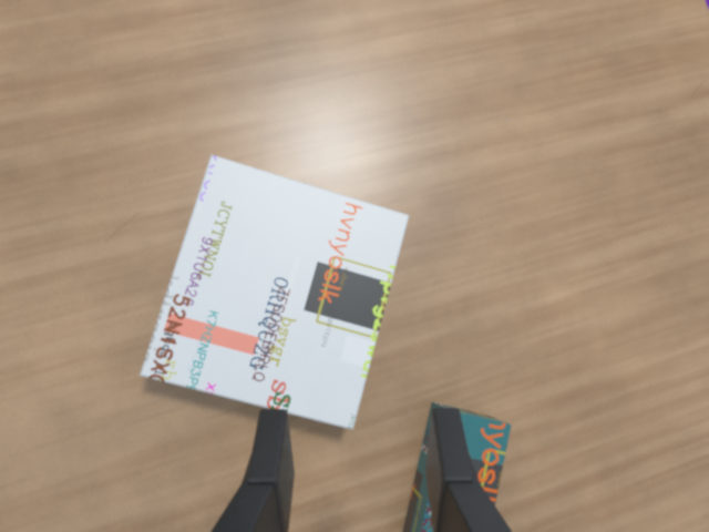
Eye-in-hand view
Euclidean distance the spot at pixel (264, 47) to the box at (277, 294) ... 12.4 cm
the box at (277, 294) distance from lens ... 22.7 cm
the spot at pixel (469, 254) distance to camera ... 26.5 cm
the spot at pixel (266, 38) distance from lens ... 26.1 cm
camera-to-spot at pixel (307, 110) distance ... 26.1 cm
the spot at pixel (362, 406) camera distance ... 24.9 cm
